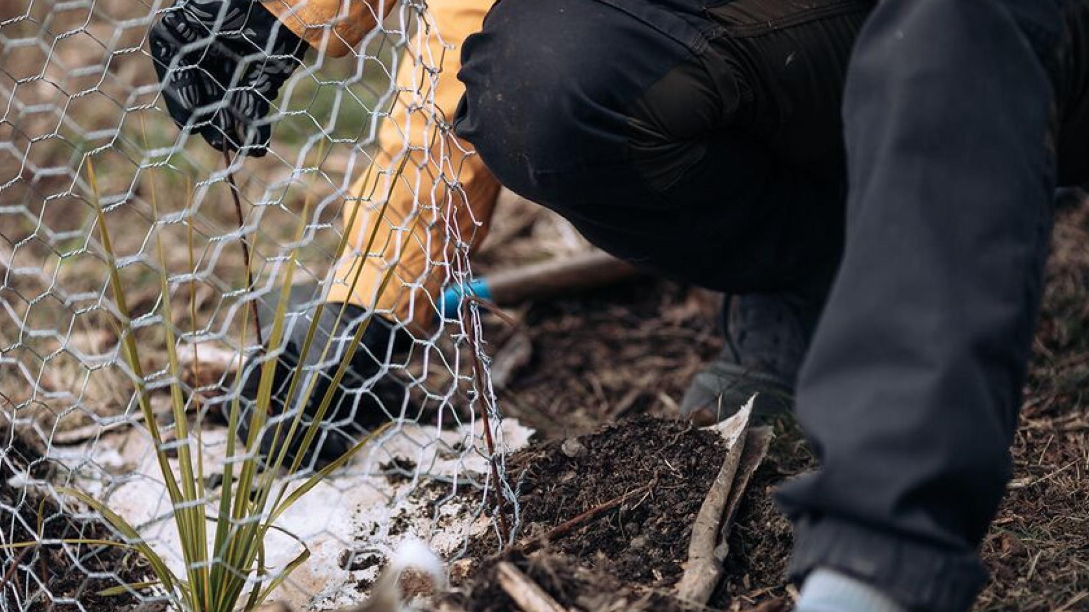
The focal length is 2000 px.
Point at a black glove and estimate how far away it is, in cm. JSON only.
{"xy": [351, 394], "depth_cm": 173.1}
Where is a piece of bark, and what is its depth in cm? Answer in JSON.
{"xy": [712, 517], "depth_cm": 149.7}
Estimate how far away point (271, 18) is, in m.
1.602
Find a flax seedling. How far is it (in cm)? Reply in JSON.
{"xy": [241, 473], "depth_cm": 141.8}
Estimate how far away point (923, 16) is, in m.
1.238
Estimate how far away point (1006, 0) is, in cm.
125.7
